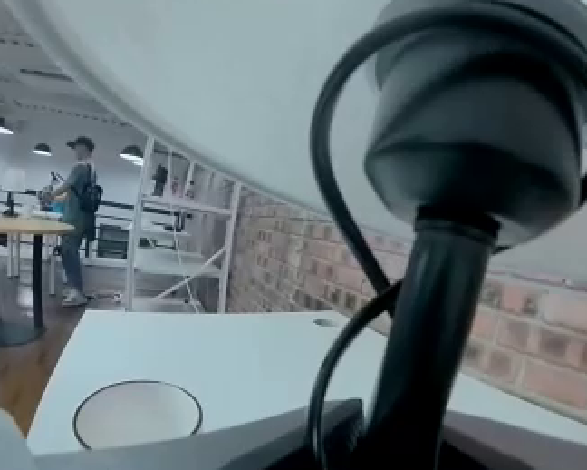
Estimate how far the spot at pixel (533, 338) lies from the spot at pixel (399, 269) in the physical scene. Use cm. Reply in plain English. 32.6cm
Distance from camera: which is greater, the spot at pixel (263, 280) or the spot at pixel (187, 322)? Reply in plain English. Looks like the spot at pixel (263, 280).
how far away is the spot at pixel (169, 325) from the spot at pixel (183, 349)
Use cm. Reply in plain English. Straight line: 10.7cm.
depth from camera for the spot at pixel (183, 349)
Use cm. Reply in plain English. Its depth is about 43.3cm.
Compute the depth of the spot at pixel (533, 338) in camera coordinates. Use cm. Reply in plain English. I'd estimate 29.4cm.
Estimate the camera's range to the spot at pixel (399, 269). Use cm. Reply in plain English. About 58.4cm.
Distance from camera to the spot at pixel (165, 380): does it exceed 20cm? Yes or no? Yes
